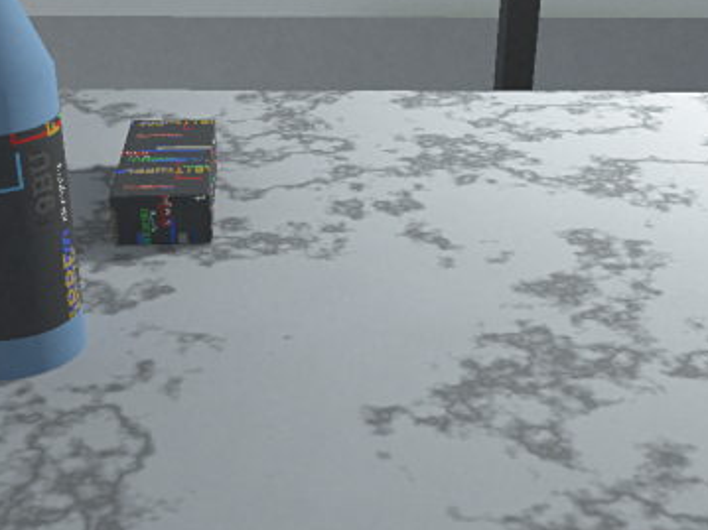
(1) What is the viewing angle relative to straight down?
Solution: Approximately 65°.
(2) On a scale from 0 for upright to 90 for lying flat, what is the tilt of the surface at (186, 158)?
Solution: Approximately 90°.
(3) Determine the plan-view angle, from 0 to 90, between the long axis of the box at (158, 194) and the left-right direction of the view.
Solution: Approximately 85°.
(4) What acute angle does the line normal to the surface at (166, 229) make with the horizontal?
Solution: Approximately 0°.
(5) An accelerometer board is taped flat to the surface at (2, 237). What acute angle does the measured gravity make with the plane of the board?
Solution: Approximately 0°.
